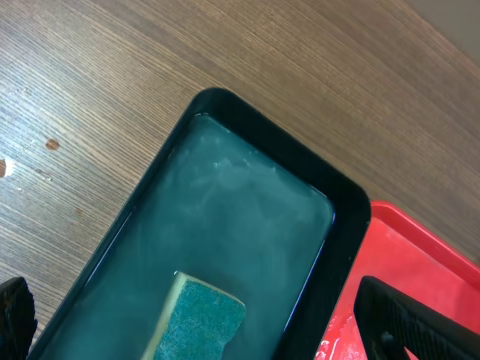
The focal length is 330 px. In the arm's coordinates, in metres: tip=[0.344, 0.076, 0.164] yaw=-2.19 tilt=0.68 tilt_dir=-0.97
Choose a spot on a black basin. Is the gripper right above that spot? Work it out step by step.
Black basin: at (344, 214)
Going straight down, the gripper lands at: (136, 259)
Error right in the image ≈ 0.192 m
Error up in the image ≈ 0.040 m
Image right, in the arm's axes = (cos(yaw), sin(yaw)) = (cos(-2.19), sin(-2.19)) = (-0.580, -0.814)
Image up, in the arm's axes = (-sin(yaw), cos(yaw)) = (0.814, -0.580)
Move = error right × image right + error up × image up = 0.192 × (-0.580, -0.814) + 0.040 × (0.814, -0.580) = (-0.079, -0.179) m
Goal = tip + move = (0.344, 0.076) + (-0.079, -0.179) = (0.265, -0.103) m
Length of the move = √((-0.079)² + (-0.179)²) = 0.196 m
Lined up (within 0.02 m)? 0.196 ≥ 0.02, so no
